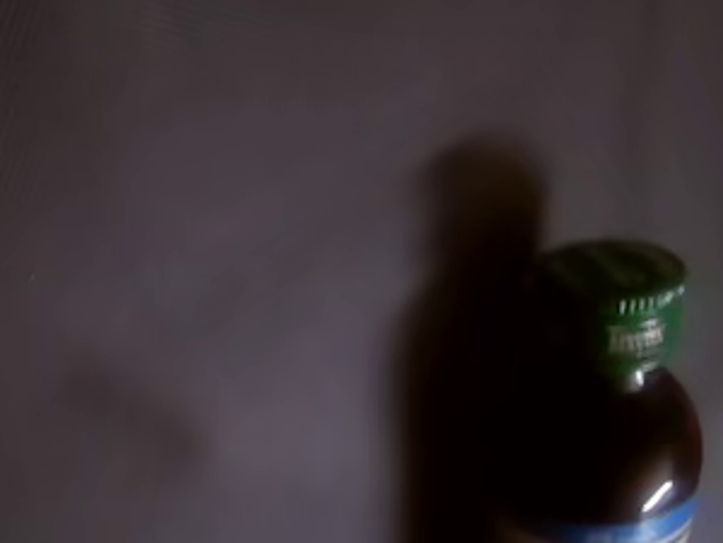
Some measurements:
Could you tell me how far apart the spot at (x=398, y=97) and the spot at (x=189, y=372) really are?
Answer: Somewhere around 2.7 inches.
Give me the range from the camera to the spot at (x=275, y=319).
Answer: The spot at (x=275, y=319) sits about 7.1 inches away.
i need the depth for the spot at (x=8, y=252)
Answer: That's 5.7 inches.
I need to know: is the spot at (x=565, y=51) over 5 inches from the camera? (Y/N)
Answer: Y
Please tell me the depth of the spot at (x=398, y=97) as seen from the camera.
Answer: 6.7 inches.
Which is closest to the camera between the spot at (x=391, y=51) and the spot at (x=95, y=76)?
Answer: The spot at (x=95, y=76) is closest.
